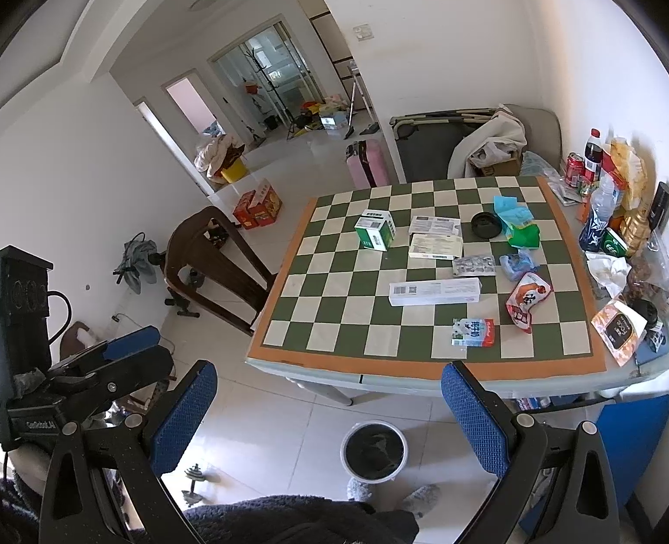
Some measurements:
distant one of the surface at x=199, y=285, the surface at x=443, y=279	The surface at x=199, y=285.
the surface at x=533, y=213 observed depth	63 cm.
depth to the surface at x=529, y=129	89 cm.
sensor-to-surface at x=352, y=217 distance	91 cm.
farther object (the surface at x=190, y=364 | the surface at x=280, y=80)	The surface at x=280, y=80.
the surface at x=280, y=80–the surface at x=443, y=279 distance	486 cm.
